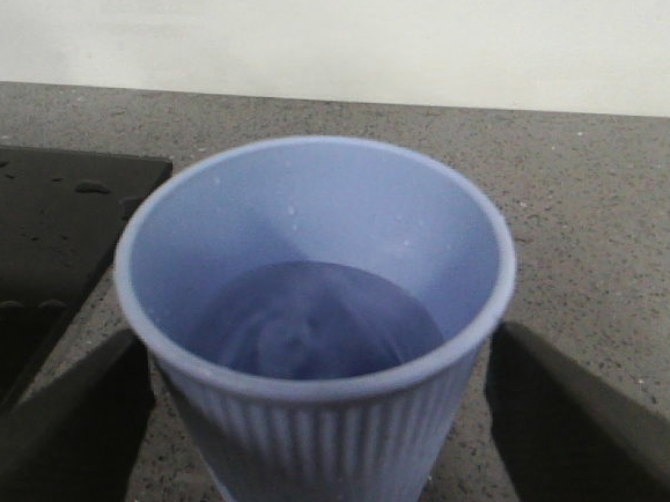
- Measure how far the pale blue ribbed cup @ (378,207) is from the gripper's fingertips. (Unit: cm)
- 3.6 cm
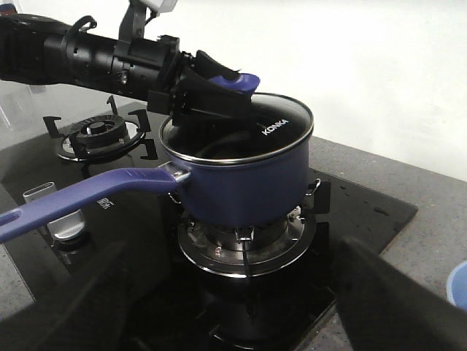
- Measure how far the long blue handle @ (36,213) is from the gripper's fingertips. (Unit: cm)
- 21.1 cm
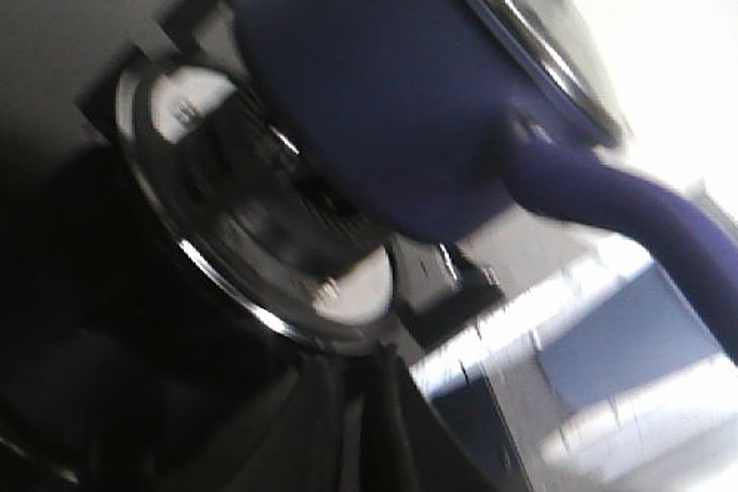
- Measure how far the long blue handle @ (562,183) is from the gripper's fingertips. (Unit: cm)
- 12.0 cm
